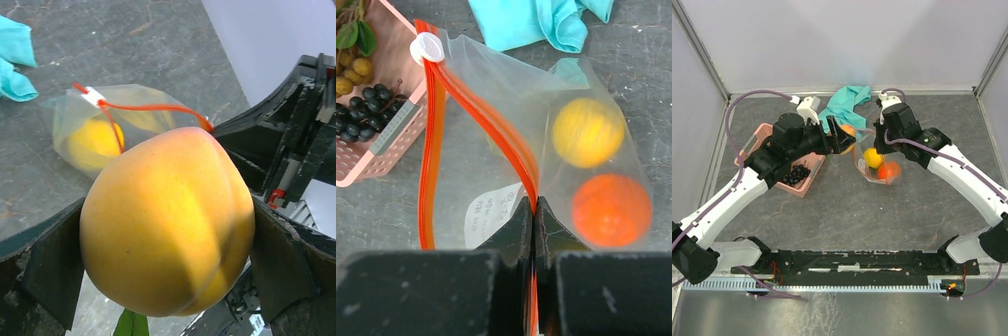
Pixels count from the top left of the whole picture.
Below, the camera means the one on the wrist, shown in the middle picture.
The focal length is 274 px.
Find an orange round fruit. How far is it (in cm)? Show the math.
Location: (610, 209)
Endpoints: (572, 210), (652, 210)
Span in pixels = 652 - 572 = 80 px
Real span ~ 10.2 cm
Depth = focal length * real span / span in pixels = 274 * 10.2 / 80 = 34.9 cm
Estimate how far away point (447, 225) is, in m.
0.397
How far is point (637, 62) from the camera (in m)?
0.350
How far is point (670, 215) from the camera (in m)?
0.348
